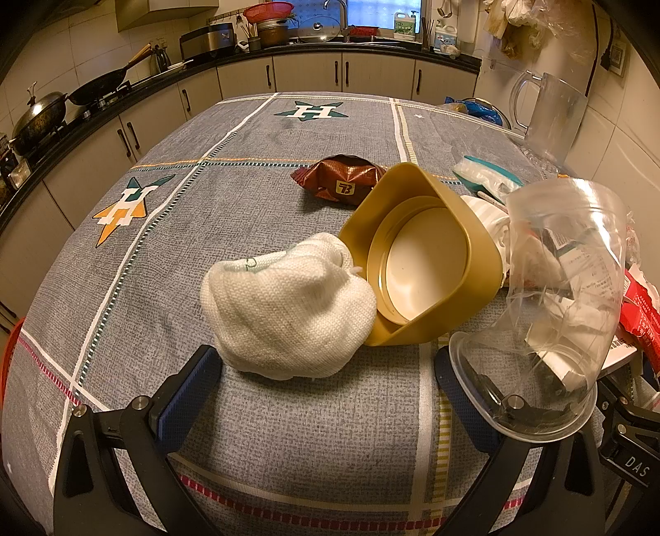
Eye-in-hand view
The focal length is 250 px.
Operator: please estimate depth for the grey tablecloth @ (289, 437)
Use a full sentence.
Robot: From the viewpoint of this photo, the grey tablecloth @ (289, 437) is 9.1cm away.
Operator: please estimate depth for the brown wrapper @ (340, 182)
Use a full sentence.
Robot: From the viewpoint of this photo, the brown wrapper @ (340, 182) is 15.5cm away.
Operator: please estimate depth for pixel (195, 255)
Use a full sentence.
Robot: From the viewpoint of this photo, pixel (195, 255) is 14.8cm away.
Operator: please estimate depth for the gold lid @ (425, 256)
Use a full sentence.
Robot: From the viewpoint of this photo, the gold lid @ (425, 256) is 11.1cm away.
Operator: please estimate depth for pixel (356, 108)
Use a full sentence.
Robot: From the viewpoint of this photo, pixel (356, 108) is 31.5cm away.
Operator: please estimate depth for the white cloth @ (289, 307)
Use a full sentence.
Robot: From the viewpoint of this photo, the white cloth @ (289, 307) is 7.2cm away.
